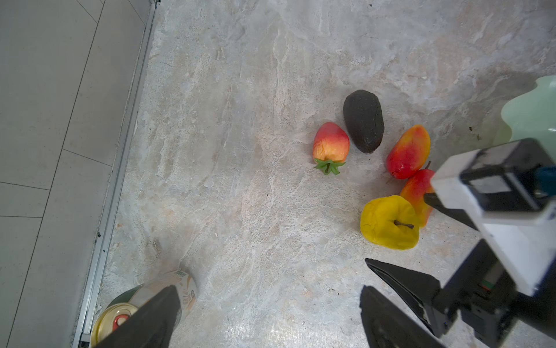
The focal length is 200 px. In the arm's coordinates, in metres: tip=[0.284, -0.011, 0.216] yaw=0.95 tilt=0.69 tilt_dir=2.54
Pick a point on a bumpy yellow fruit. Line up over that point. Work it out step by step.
Bumpy yellow fruit: at (389, 216)
Where the gripper would land: (271, 248)
Offset right in the picture: about 0.150 m
Offset up in the picture: about 0.042 m
Picture right, in the arm's axes = (cos(yaw), sin(yaw)) = (cos(0.95), sin(0.95)) = (0.582, 0.813)
Picture up, in the arm's axes = (-sin(yaw), cos(yaw)) = (-0.813, 0.582)
Move = offset right * picture right + offset up * picture up = 0.150 * (0.582, 0.813) + 0.042 * (-0.813, 0.582) = (0.053, 0.146) m
Goal = tip + move = (0.284, -0.011) + (0.053, 0.146) = (0.337, 0.135) m
Distance to move = sqrt(0.053^2 + 0.146^2) = 0.155 m
Lined up to begin with (within 0.02 m)? 0.155 >= 0.02, so no
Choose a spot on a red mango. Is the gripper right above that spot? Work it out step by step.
Red mango: at (406, 158)
Where the gripper would land: (271, 248)
Offset right in the picture: about 0.196 m
Offset up in the picture: about 0.119 m
Picture right, in the arm's axes = (cos(yaw), sin(yaw)) = (cos(0.95), sin(0.95)) = (0.582, 0.813)
Picture up, in the arm's axes = (-sin(yaw), cos(yaw)) = (-0.813, 0.582)
Move = offset right * picture right + offset up * picture up = 0.196 * (0.582, 0.813) + 0.119 * (-0.813, 0.582) = (0.017, 0.229) m
Goal = tip + move = (0.284, -0.011) + (0.017, 0.229) = (0.301, 0.218) m
Distance to move = sqrt(0.017^2 + 0.229^2) = 0.230 m
Lined up (within 0.02 m)? 0.230 >= 0.02, so no
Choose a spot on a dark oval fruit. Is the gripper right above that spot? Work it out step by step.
Dark oval fruit: at (363, 120)
Where the gripper would land: (271, 248)
Offset right in the picture: about 0.138 m
Offset up in the picture: about 0.174 m
Picture right, in the arm's axes = (cos(yaw), sin(yaw)) = (cos(0.95), sin(0.95)) = (0.582, 0.813)
Picture up, in the arm's axes = (-sin(yaw), cos(yaw)) = (-0.813, 0.582)
Move = offset right * picture right + offset up * picture up = 0.138 * (0.582, 0.813) + 0.174 * (-0.813, 0.582) = (-0.061, 0.213) m
Goal = tip + move = (0.284, -0.011) + (-0.061, 0.213) = (0.223, 0.202) m
Distance to move = sqrt((-0.061)^2 + 0.213^2) = 0.222 m
Lined up (within 0.02 m)? 0.222 >= 0.02, so no
